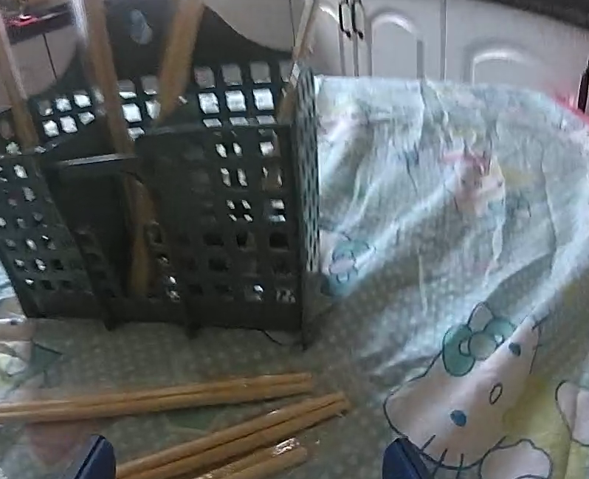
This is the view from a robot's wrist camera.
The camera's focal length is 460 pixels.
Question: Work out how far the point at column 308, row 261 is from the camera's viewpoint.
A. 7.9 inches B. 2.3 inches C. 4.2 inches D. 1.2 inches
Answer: A

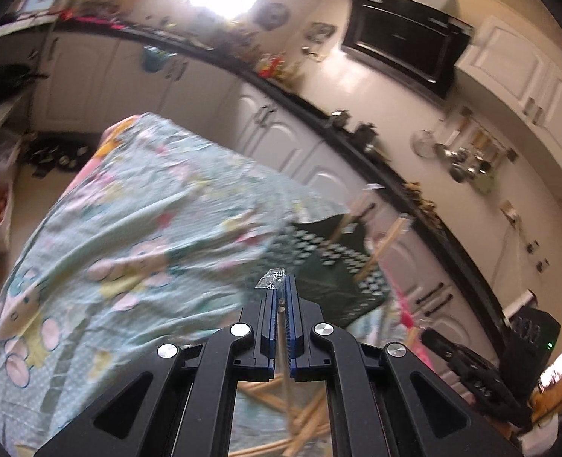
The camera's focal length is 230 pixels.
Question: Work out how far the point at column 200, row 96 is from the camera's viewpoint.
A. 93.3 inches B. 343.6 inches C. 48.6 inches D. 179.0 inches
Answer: C

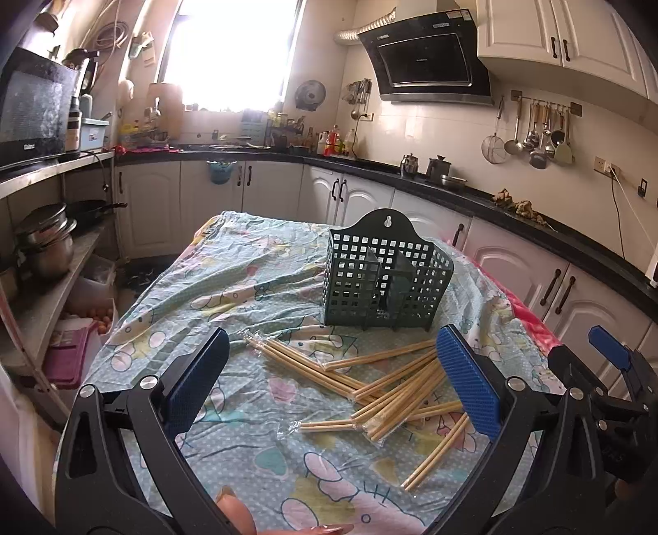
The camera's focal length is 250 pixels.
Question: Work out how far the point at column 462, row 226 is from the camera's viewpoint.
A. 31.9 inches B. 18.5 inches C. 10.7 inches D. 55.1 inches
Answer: A

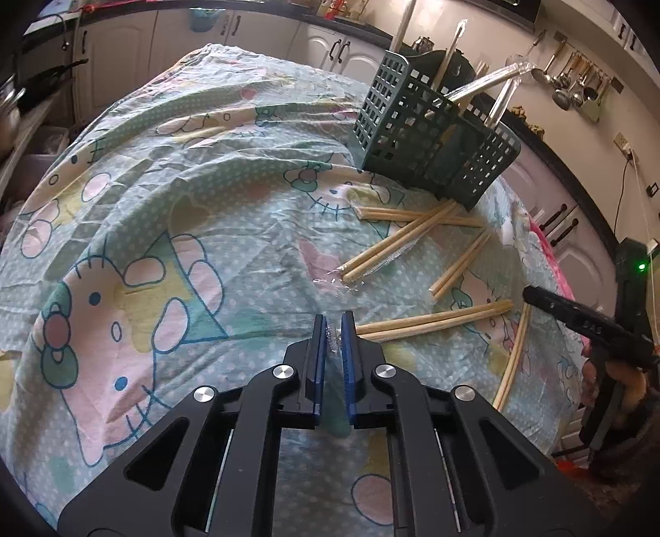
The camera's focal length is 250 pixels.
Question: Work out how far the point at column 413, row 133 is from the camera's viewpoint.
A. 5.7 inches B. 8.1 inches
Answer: B

